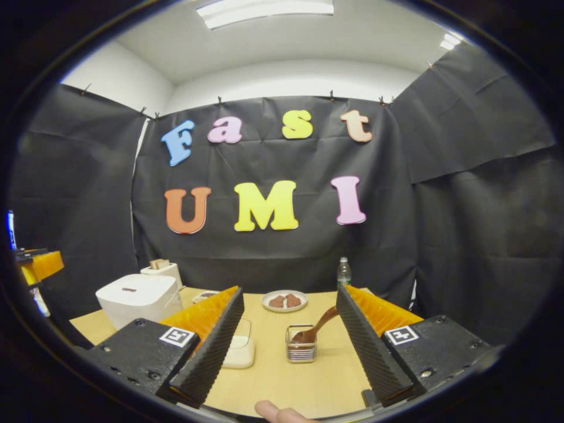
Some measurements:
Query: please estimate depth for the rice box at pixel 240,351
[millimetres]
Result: About 311 mm.
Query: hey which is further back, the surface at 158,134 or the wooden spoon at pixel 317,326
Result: The surface at 158,134.
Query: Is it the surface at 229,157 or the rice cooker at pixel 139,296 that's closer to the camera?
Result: The rice cooker at pixel 139,296.
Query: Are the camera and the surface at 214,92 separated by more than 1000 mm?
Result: Yes.
